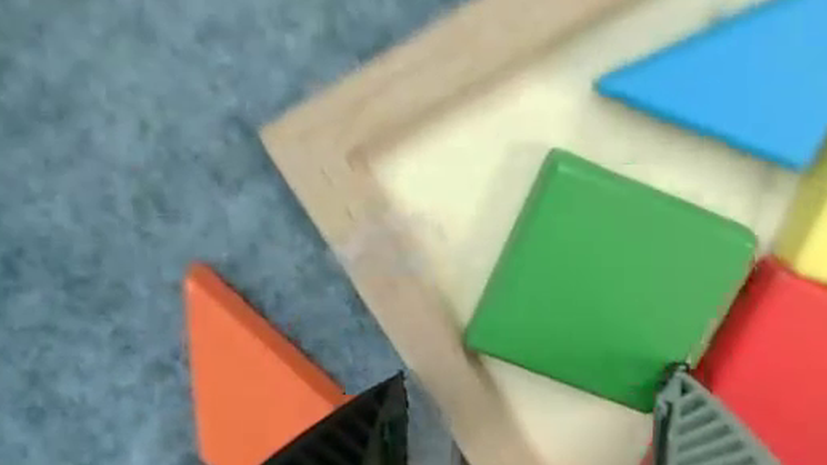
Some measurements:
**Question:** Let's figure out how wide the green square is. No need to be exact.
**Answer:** Looks like 36 mm.

